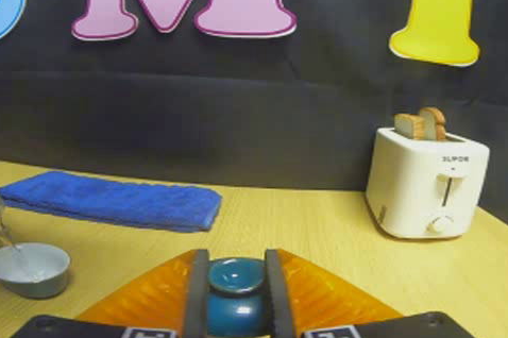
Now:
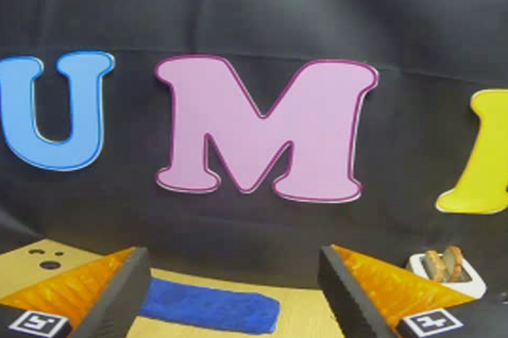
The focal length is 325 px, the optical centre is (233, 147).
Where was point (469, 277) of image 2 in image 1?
[460, 143]
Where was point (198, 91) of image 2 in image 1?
out of view
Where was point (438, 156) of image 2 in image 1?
out of view
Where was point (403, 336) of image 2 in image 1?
on the gripper
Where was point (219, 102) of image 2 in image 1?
out of view
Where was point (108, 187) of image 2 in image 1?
[29, 59]
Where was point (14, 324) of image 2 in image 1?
on the gripper
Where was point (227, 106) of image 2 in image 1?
out of view
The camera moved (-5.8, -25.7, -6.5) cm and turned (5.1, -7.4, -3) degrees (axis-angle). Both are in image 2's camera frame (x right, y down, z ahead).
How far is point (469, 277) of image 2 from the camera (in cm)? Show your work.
Same point in image 1: (460, 143)
Lens distortion: too large to triangulate
Estimated depth: about 47.9 cm
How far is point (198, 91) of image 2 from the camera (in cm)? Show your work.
Same point in image 1: out of view, so can't triangulate
Estimated depth: about 52.9 cm
